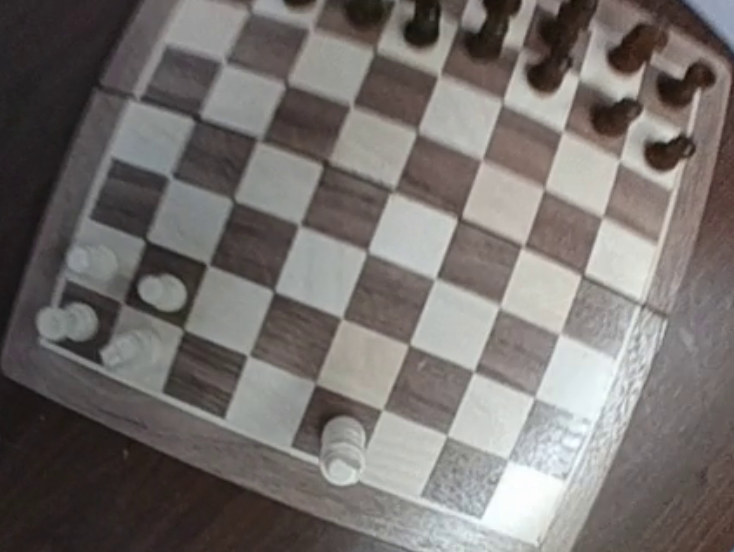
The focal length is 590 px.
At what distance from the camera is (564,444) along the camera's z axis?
24.7 cm

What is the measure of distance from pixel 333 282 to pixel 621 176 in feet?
0.468

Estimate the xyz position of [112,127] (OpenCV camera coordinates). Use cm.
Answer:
(-11.4, -7.0, 24.5)

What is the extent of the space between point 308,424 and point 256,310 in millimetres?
53

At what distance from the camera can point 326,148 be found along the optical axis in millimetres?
249

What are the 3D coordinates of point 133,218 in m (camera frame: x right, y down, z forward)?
(-0.102, -0.027, 0.243)

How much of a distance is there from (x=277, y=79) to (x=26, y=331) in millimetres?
163

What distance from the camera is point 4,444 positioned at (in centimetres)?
25.8

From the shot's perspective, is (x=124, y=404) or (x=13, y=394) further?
(x=13, y=394)

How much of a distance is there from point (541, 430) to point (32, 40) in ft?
1.082

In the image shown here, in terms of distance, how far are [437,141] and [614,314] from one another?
0.110 meters

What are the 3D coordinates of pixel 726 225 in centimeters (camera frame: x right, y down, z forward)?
(19.8, -3.2, 28.3)

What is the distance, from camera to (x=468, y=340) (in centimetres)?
24.8

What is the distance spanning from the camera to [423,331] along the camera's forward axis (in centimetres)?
24.7

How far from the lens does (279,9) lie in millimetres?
252

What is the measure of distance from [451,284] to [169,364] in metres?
0.126

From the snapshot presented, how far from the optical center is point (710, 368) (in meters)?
0.278

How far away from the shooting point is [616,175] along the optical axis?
10.04 inches

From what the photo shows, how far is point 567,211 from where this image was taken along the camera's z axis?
0.253 meters
